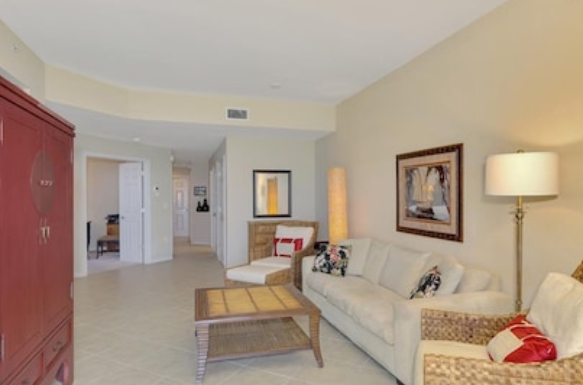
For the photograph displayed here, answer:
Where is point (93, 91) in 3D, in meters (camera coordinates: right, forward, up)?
(-2.36, 4.22, 1.20)

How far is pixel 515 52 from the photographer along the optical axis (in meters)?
2.59

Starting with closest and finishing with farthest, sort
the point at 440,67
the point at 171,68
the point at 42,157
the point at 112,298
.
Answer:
the point at 42,157, the point at 440,67, the point at 171,68, the point at 112,298

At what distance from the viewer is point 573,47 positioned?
2.23m

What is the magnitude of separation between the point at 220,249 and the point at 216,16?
5.24 metres

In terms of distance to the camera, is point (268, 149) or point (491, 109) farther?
point (268, 149)

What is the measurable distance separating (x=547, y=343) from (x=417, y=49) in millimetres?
2810

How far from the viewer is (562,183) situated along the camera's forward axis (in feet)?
7.55

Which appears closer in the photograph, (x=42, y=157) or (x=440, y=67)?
(x=42, y=157)

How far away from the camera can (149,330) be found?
3.52 metres

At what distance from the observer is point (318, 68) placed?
4.02 meters

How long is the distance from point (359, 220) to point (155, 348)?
2.97m

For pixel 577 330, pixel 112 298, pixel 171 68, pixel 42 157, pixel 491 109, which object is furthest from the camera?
pixel 112 298

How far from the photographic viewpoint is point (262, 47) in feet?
11.2

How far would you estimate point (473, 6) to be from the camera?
2.69 m

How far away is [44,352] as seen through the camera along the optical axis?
2028mm

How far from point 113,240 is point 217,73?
586 centimetres

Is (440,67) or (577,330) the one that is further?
(440,67)

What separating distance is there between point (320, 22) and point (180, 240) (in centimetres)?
900

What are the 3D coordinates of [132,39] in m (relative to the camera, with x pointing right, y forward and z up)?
(-1.43, 3.20, 1.37)

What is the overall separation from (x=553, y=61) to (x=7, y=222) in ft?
10.6

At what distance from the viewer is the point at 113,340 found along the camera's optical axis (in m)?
3.26

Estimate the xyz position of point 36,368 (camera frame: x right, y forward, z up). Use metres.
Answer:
(-1.39, 1.93, -0.96)
